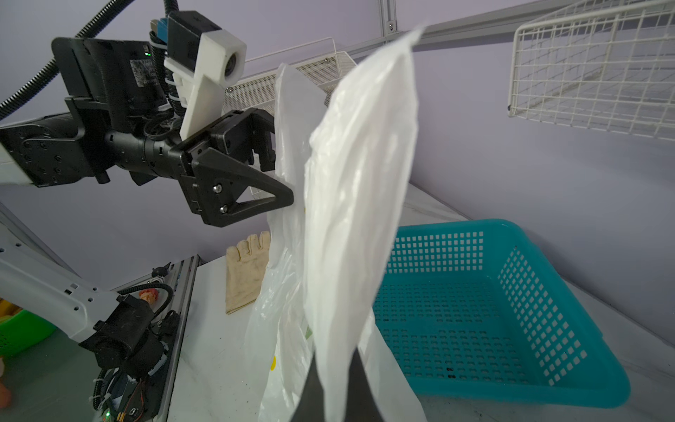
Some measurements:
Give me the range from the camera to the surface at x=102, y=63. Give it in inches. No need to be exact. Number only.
7
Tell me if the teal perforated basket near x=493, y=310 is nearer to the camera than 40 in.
Yes.
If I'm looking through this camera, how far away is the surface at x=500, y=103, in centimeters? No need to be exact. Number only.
44
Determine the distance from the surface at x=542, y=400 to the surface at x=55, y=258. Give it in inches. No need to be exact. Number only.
40
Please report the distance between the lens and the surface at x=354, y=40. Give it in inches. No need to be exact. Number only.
25
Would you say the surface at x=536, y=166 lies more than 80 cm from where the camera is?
No.
